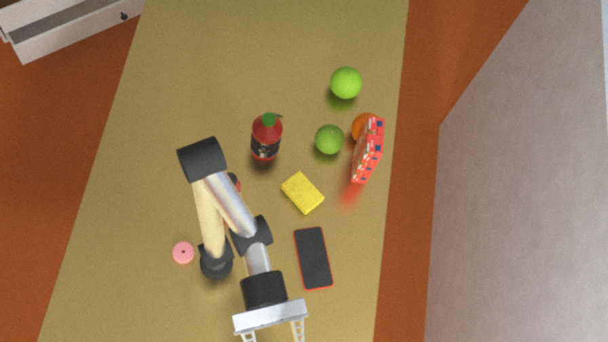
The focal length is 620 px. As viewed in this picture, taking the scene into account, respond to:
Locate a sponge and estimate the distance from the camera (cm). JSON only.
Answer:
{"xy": [302, 193], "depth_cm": 142.3}

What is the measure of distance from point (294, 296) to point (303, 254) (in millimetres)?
94

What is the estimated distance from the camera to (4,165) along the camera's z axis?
7.359 feet

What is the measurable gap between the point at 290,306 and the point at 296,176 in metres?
0.465

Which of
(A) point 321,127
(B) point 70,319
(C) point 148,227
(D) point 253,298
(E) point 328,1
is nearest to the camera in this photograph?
(D) point 253,298

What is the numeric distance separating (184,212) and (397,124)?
1.311 meters

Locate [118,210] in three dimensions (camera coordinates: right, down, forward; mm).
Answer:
(-417, 89, 1388)

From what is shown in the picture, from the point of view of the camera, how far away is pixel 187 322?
1.313m

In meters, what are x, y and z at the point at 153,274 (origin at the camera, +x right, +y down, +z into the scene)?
(-0.327, 0.225, 1.343)

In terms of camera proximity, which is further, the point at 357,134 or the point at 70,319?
the point at 357,134

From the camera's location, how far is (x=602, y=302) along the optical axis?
113.0 centimetres

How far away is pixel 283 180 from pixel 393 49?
1.593 ft

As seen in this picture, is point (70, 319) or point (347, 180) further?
point (347, 180)

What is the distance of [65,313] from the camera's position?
1.290 metres

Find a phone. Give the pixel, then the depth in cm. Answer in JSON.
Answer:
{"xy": [313, 258], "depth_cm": 139.1}

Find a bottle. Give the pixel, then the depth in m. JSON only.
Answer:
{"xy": [266, 136], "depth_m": 1.374}

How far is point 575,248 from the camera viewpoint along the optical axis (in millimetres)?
1264

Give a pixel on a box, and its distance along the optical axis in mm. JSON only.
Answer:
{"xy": [368, 150], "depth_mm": 1324}

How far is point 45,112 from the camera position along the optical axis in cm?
234.1

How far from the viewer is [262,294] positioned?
99.9 cm

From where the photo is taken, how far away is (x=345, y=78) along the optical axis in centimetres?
150.7
